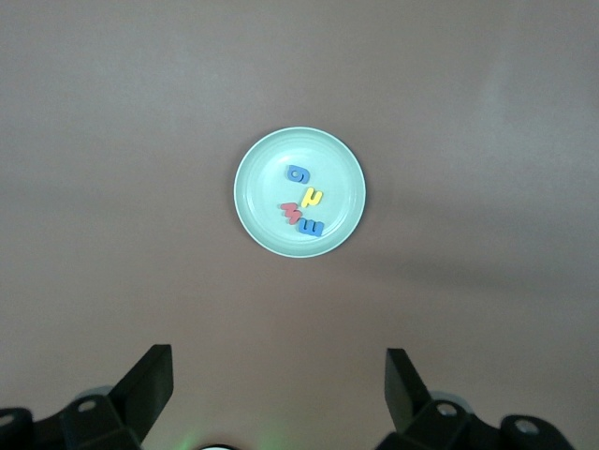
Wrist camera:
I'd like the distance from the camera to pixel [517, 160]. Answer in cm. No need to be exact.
Around 56 centimetres.

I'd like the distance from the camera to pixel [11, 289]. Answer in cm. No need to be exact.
Around 62 centimetres.

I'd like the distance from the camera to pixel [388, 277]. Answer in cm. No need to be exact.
Around 61 centimetres.

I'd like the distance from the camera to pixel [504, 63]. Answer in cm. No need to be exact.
Around 53 centimetres.

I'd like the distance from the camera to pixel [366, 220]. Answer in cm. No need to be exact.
Around 58 centimetres.

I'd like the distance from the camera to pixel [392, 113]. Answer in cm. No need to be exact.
Around 55 centimetres.

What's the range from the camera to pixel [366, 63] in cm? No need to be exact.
Around 53 centimetres.

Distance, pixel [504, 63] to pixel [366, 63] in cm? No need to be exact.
Around 20 centimetres.

